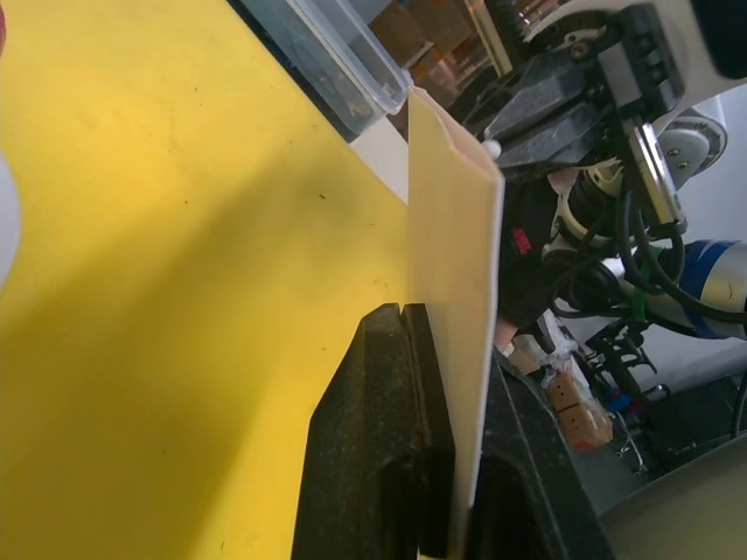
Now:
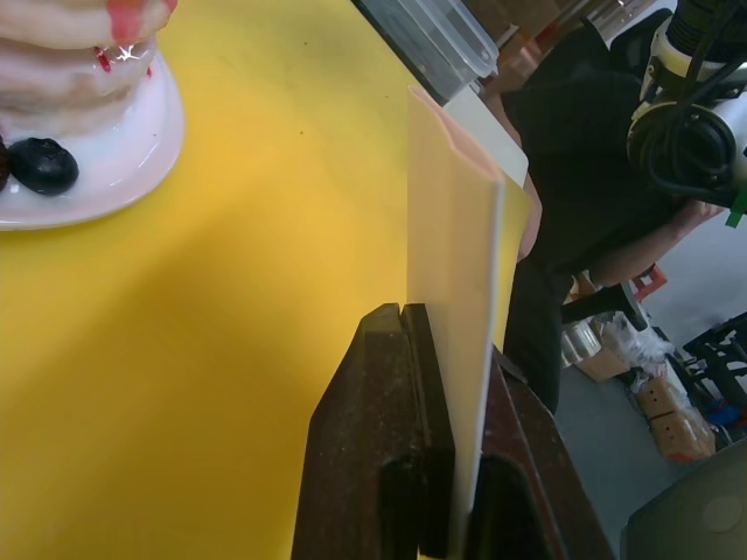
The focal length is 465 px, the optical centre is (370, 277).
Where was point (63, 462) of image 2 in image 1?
out of view
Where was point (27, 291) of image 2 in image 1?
out of view
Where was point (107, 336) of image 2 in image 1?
out of view
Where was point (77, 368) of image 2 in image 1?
out of view
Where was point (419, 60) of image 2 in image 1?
[329, 88]
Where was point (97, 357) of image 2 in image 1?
out of view
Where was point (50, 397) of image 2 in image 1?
out of view
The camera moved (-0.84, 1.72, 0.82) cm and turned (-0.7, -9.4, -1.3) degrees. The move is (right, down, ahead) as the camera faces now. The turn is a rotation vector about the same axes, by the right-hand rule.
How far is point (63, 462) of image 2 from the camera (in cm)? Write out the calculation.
In image 1: out of view, so can't triangulate
Estimated depth ~ 10.1 cm
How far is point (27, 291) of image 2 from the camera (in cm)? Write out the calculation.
In image 1: out of view, so can't triangulate
Estimated depth ~ 11.3 cm
